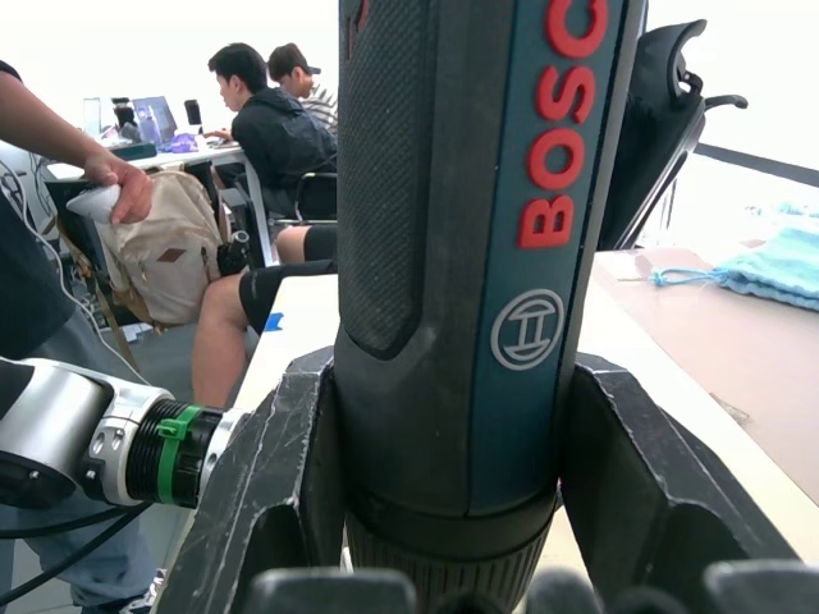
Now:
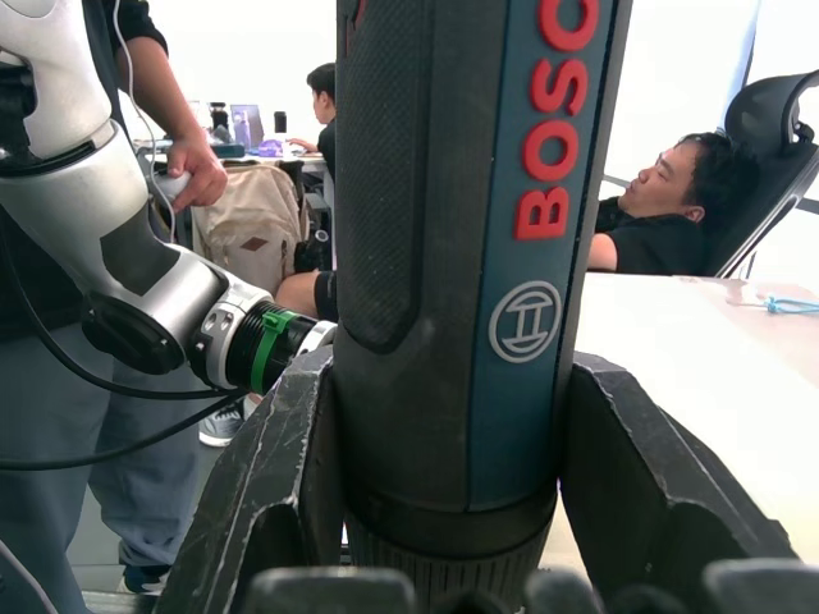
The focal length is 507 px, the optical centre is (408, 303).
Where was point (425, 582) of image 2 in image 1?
on the gripper
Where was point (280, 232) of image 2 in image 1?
[197, 239]
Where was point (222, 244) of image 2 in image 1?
[136, 261]
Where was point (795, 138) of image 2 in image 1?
[686, 89]
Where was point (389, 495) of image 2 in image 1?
on the gripper
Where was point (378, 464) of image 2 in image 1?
on the gripper
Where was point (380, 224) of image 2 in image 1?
on the gripper
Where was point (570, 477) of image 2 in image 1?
on the gripper
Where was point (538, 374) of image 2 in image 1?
on the gripper
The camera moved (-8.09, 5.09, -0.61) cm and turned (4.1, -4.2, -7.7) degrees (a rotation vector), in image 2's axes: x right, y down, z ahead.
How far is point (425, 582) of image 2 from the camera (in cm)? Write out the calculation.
Same point in image 1: it moves with the camera, so can't triangulate
Estimated depth ≈ 8.1 cm
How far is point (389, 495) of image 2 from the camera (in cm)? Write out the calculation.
Same point in image 1: it moves with the camera, so can't triangulate
Estimated depth ≈ 7.7 cm
